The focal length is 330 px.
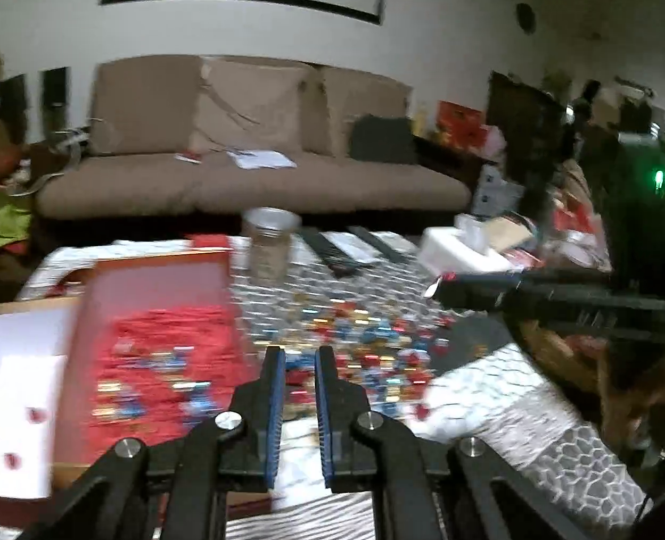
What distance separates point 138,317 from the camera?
1.124 feet

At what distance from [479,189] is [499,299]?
78.95 inches

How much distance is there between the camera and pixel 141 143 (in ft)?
4.198

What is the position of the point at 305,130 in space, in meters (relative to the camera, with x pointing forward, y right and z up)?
(1.557, -0.124, 0.704)

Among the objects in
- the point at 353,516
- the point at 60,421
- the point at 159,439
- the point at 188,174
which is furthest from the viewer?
the point at 188,174

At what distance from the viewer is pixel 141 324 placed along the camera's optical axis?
1.105 feet

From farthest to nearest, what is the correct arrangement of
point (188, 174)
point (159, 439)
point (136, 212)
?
point (188, 174)
point (136, 212)
point (159, 439)

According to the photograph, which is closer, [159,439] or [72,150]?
[159,439]

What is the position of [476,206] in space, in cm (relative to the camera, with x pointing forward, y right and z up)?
(201.4, 95.9, 42.1)

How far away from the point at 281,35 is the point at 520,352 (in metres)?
1.850

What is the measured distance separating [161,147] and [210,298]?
1.299 meters

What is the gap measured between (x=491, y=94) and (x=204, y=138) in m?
2.215

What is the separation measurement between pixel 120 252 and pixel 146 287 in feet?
0.994

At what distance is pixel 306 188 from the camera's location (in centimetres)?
114.1

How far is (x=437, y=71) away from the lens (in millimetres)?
1942

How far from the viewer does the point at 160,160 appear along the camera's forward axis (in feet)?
3.994

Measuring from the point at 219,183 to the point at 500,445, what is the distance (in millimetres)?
1057

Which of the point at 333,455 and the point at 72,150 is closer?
the point at 333,455

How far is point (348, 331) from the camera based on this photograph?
1.552ft

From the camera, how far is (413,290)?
61.0cm

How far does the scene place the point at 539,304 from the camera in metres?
0.201

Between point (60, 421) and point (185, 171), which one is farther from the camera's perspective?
point (185, 171)

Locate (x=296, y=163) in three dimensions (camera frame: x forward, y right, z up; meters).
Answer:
(1.299, -0.141, 0.437)
